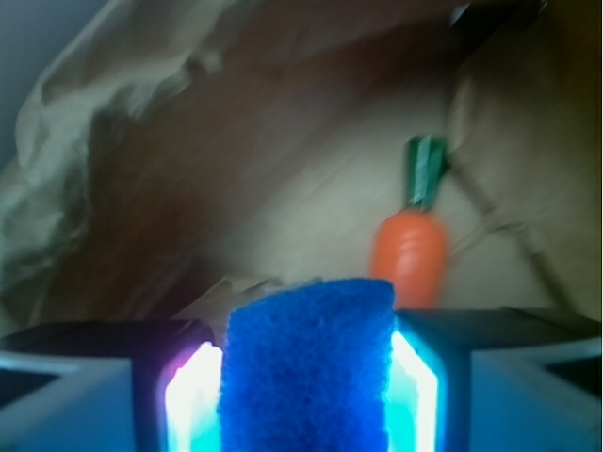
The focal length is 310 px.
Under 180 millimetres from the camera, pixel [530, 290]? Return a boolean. True
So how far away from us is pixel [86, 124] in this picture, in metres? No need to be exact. The depth is 0.17 metres.
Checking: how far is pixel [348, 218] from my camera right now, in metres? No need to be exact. It's 0.14 metres away.
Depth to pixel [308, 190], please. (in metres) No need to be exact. 0.14 metres or so.
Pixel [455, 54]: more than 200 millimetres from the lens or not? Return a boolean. False
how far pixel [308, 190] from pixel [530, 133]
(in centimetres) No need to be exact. approx 10 centimetres
